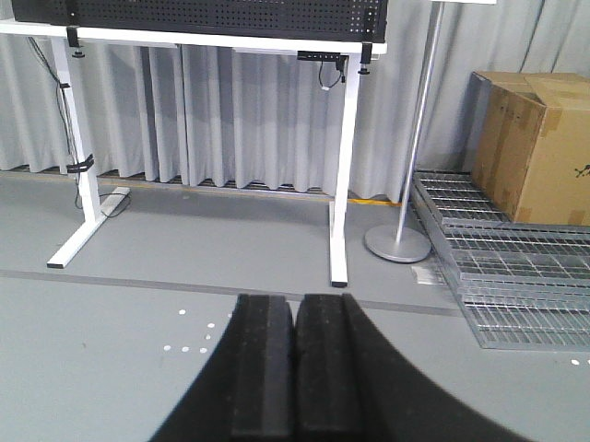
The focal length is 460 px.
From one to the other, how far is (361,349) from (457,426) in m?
0.028

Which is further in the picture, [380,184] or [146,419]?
[380,184]

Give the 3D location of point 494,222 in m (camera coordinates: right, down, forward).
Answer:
(0.766, 0.056, 1.755)

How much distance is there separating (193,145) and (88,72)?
1.920 ft

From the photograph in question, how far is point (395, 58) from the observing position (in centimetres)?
203.6

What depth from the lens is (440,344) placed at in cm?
141.8

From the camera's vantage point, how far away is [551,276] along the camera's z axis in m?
1.602

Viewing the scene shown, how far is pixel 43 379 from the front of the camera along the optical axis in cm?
125.1

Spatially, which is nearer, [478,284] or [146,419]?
[146,419]

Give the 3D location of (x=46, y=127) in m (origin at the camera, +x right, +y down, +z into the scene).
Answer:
(-1.247, -0.407, 2.339)

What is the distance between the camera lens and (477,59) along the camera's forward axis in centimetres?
214.1

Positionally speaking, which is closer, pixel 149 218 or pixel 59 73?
pixel 59 73

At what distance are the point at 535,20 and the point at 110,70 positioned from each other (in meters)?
1.953

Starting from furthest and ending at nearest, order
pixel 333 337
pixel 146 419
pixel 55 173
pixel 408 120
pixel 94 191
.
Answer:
pixel 55 173, pixel 408 120, pixel 94 191, pixel 146 419, pixel 333 337

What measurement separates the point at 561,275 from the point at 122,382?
4.786 feet

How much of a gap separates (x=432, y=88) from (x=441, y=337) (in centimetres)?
123.5

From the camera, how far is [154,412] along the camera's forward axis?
1.173 meters

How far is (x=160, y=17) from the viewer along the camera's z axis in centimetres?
135.3

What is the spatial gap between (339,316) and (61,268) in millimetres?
1824

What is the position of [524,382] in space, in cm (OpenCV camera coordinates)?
(64.7, 49.2, 129.8)

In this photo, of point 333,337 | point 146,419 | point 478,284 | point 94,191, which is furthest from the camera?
point 94,191

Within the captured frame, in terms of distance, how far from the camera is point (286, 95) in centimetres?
216.6

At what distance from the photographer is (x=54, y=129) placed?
2290 mm
